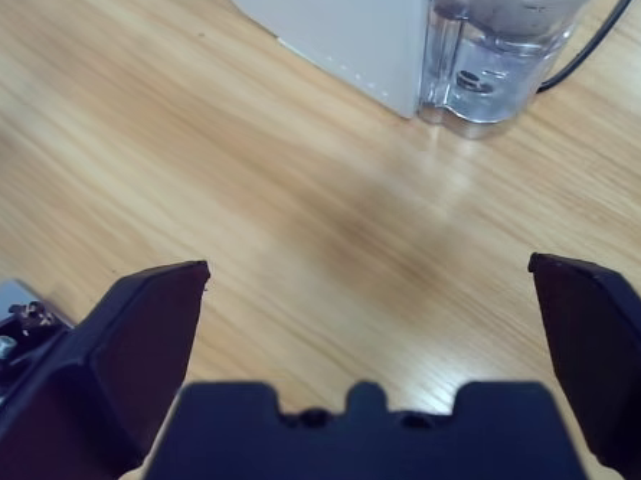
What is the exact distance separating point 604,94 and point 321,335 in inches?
10.75

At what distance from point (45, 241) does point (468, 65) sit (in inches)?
13.19

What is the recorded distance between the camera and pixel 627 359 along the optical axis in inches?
2.78

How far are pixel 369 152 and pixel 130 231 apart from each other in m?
0.194

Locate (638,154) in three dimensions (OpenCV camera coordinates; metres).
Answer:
(0.229, -0.062, 0.294)

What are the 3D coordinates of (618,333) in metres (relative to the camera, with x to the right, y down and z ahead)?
(0.056, 0.017, 0.074)

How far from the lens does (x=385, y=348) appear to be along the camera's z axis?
0.975 ft

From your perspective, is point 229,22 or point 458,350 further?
point 229,22

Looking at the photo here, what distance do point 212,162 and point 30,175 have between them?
151mm

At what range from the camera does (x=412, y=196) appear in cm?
31.7

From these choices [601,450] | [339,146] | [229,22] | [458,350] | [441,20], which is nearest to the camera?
[601,450]

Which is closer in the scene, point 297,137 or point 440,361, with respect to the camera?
point 440,361

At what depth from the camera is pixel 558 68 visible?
31.7 cm

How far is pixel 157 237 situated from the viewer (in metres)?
0.345

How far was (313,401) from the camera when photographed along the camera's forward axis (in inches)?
11.72

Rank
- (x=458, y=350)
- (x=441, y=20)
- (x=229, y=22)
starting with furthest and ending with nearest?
1. (x=229, y=22)
2. (x=458, y=350)
3. (x=441, y=20)

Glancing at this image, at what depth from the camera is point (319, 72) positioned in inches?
13.79

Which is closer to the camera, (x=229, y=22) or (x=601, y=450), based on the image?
(x=601, y=450)

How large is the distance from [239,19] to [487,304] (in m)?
0.297

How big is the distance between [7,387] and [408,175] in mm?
312

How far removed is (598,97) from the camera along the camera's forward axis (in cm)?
30.8

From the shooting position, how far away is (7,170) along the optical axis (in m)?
0.379

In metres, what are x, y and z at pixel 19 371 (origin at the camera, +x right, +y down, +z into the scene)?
(-0.207, 0.091, 0.307)
